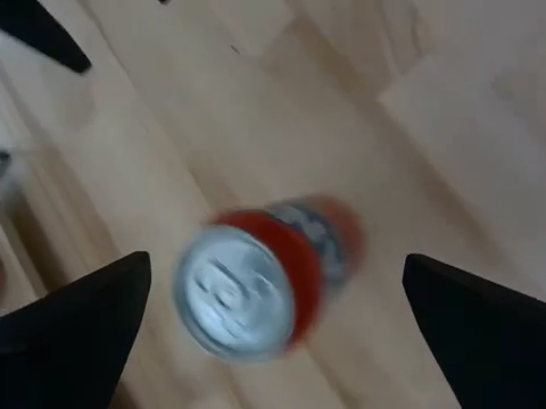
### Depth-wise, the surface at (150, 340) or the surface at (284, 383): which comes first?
surface at (284, 383)

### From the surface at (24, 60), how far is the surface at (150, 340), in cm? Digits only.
31.6

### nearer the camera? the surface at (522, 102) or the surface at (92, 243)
surface at (522, 102)

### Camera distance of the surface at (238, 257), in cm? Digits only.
14.0

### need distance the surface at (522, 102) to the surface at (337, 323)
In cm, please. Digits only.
17.0

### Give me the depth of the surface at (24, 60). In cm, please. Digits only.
36.8

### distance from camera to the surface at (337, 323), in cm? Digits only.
25.5

